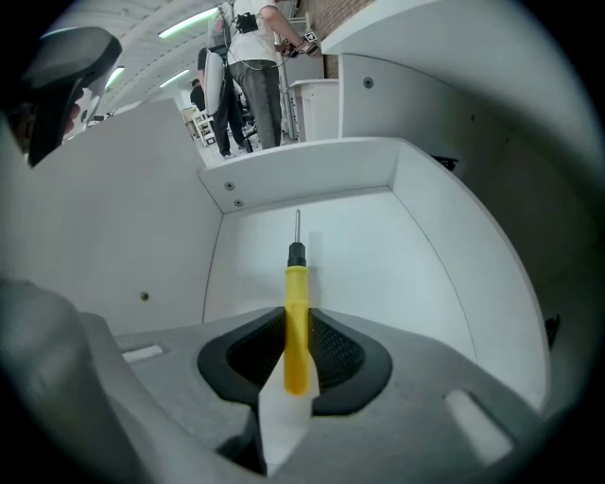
**Question:** Let me know the depth of the point at column 354, row 216. (Unit: mm) Answer in a sentence.
**Answer:** That's 189 millimeters.

**Question:** Let me know the depth of the point at column 344, row 202. (Unit: mm) Answer in a sentence.
**Answer:** That's 203 millimeters.

**Question:** Let me know the depth of the point at column 299, row 370. (Unit: mm) Answer in a sentence.
**Answer:** That's 89 millimeters.

**Question:** Let me know the depth of the point at column 195, row 222. (Unit: mm) Answer in a sentence.
**Answer:** That's 150 millimeters.

**Question:** Let me know the depth of the point at column 409, row 136. (Unit: mm) Answer in a sentence.
**Answer:** That's 161 millimeters.

